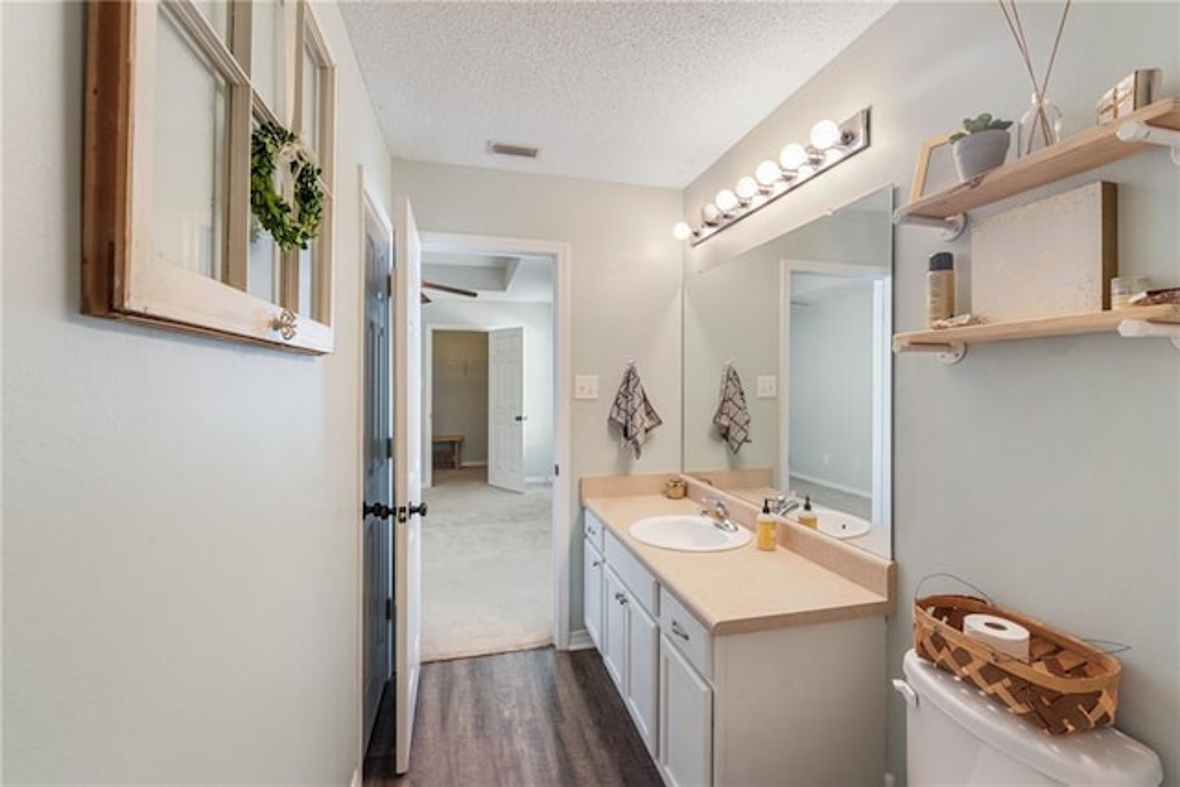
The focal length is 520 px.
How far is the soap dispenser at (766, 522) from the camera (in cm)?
188.0
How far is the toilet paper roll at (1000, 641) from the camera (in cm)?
100.9
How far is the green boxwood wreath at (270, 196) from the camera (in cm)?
92.3
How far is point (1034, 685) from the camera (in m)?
0.96
